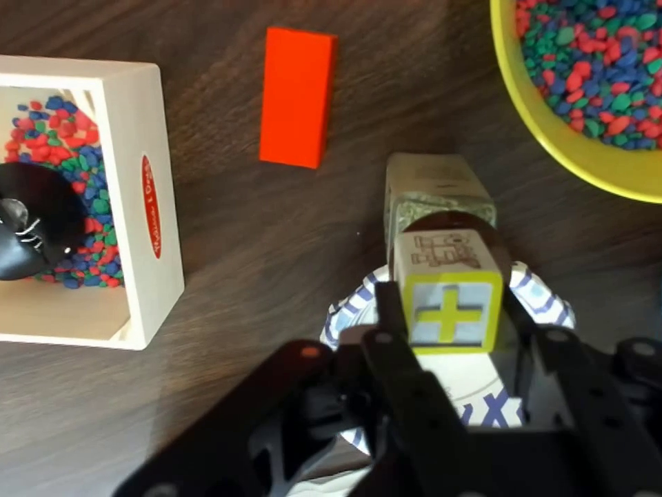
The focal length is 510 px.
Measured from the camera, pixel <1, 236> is 236 millimeters away.
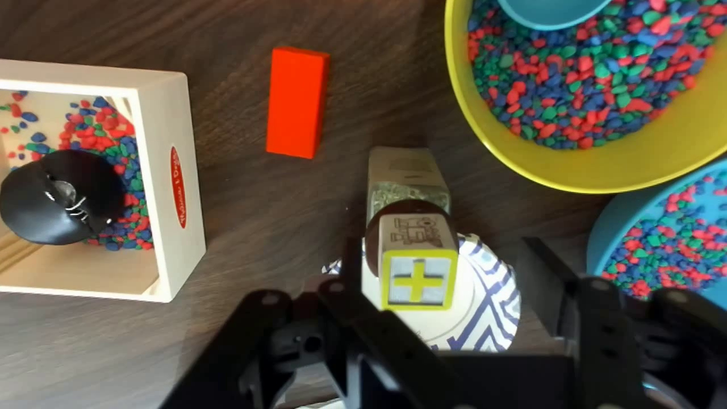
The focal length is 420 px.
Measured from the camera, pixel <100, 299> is 336 millimeters away.
